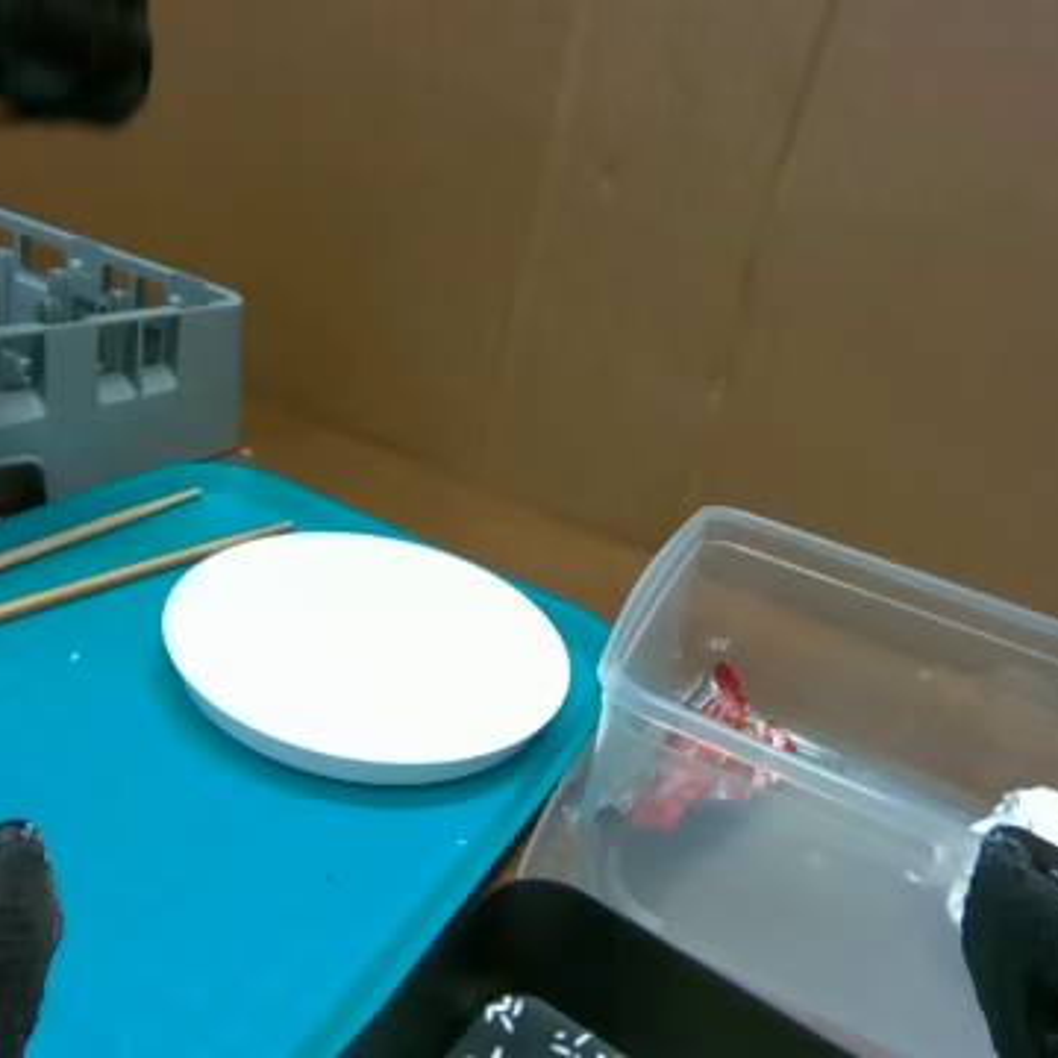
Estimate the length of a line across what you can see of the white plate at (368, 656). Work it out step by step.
Real size ≈ 18.0 cm
Opposite edges: (165, 634), (568, 684)
Size in the image = √((568 − 165)² + (684 − 634)²) = 406 px
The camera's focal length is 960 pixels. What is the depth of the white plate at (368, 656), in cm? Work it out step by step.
Distance from the camera = focal length × real size ÷ size in the image = 960 × 18.0 ÷ 406 = 42.6 cm
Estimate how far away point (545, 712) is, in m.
0.414
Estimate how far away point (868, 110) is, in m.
0.517
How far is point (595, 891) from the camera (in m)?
0.328
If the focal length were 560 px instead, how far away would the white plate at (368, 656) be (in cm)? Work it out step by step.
Distance from the camera = focal length × real size ÷ size in the image = 560 × 18.0 ÷ 406 = 24.8 cm
